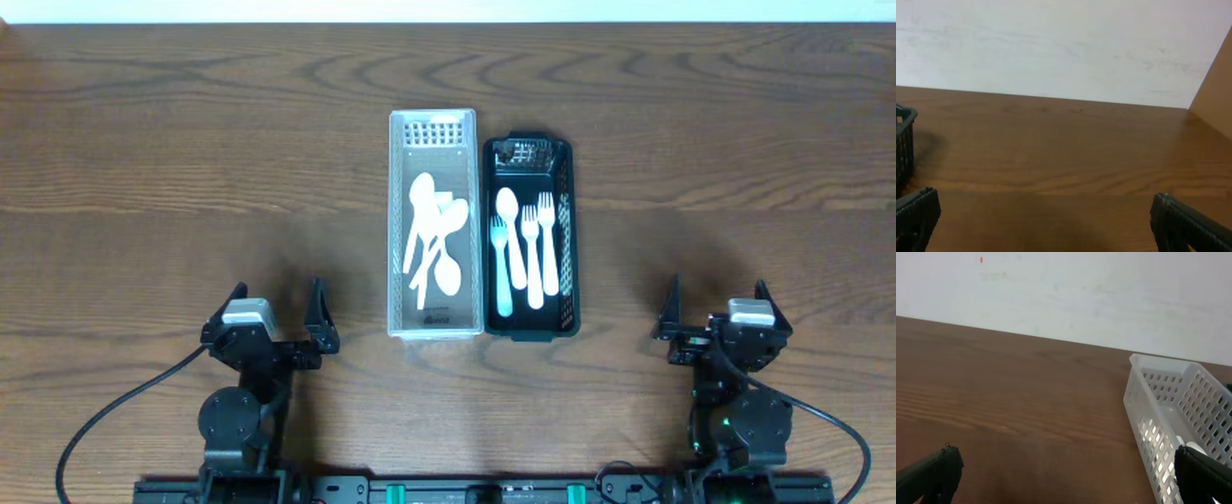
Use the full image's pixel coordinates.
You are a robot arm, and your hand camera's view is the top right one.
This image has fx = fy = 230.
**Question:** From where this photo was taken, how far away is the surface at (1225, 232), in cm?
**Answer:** 6.8 cm.

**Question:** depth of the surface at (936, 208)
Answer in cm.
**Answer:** 9.7 cm.

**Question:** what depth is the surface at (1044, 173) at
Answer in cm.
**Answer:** 35.9 cm.

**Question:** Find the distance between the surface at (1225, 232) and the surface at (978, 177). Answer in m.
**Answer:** 0.314 m.

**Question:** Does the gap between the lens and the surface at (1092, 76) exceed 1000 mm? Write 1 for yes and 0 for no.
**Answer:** 0

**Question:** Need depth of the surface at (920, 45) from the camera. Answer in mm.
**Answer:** 502 mm.

